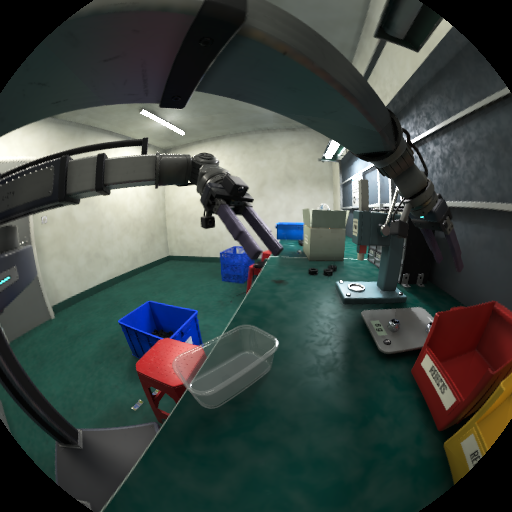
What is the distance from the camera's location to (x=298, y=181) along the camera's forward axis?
3.09 m

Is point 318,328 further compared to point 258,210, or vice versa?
point 258,210

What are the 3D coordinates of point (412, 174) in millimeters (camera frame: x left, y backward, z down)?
(-234, -182, -122)

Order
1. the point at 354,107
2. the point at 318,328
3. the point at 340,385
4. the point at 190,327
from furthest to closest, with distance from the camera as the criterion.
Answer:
the point at 190,327
the point at 318,328
the point at 340,385
the point at 354,107

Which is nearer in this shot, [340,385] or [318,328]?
[340,385]

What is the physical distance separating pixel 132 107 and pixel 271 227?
124.17 inches

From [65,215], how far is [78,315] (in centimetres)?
136.7

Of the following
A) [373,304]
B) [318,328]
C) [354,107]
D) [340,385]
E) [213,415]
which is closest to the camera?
[354,107]

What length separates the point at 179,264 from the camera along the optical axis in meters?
3.71

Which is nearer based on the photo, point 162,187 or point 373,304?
point 373,304

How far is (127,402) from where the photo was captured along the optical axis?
0.66 meters

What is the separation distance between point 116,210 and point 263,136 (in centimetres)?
302.6

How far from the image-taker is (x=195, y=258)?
12.800 feet

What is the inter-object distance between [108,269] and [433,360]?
3.51 meters

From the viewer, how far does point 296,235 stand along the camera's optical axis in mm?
1683

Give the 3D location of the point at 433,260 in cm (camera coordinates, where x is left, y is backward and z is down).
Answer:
(-76.5, -52.2, 1.9)

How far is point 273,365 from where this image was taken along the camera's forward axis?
11.16 inches

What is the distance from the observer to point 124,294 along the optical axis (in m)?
2.15

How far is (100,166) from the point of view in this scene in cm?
21.3

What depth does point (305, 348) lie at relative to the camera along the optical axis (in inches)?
12.68

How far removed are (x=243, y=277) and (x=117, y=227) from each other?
2.37 meters

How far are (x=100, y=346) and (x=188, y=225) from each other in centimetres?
307.7

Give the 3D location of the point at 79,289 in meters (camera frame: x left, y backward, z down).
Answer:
(2.601, -1.762, 0.494)
